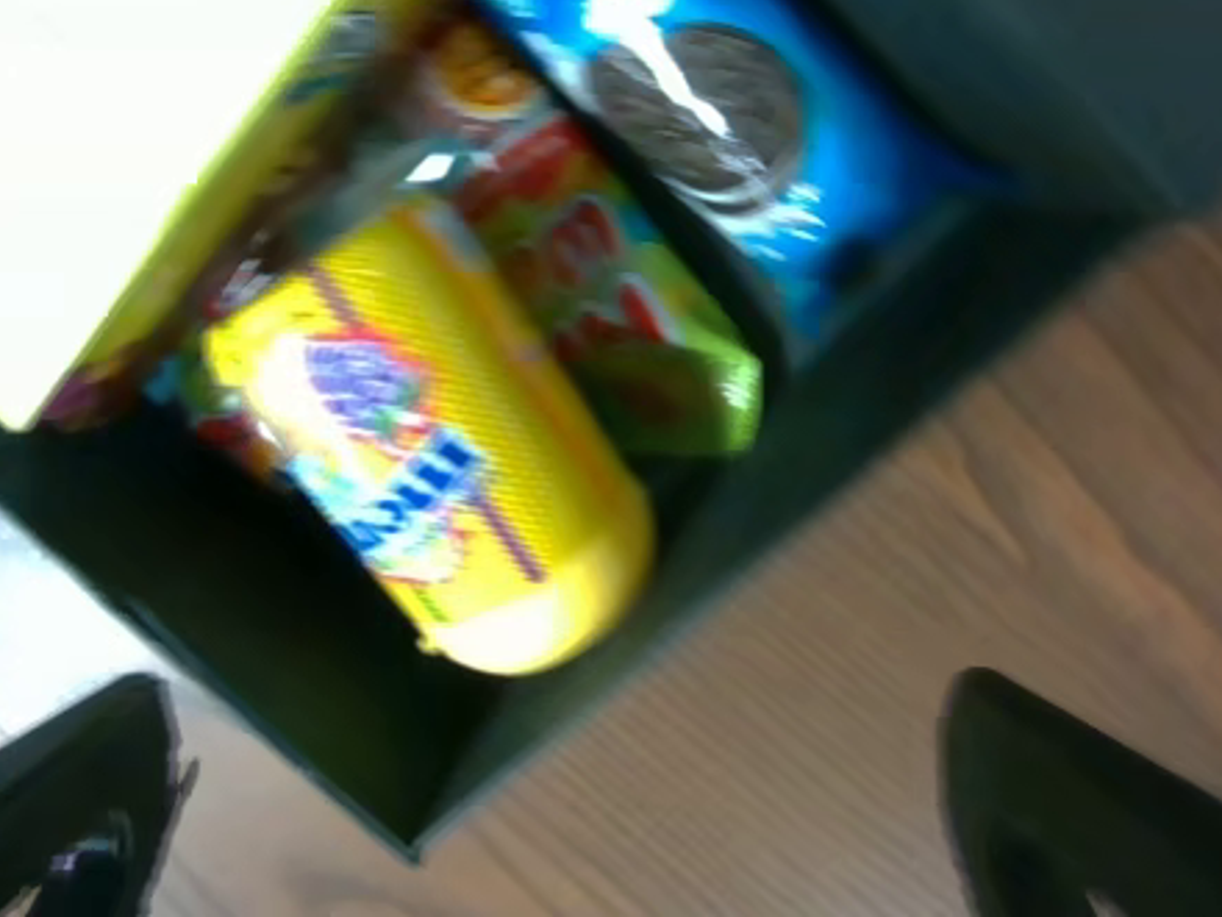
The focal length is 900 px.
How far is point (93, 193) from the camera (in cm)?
14.7
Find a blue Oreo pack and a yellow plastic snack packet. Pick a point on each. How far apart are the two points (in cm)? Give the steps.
Blue Oreo pack: pixel (654, 18), depth ~ 16.8 cm
Yellow plastic snack packet: pixel (395, 373), depth ~ 16.2 cm
Difference across the image ~ 8.2 cm
Depth difference = 16.8 - 16.2 = 0.6 cm
Straight-line distance = sqrt(difference across the image**2 + depth difference**2) = sqrt(8.2**2 + 0.6**2) = 8.2 cm
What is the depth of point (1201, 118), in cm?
13.0
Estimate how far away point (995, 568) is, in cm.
23.3
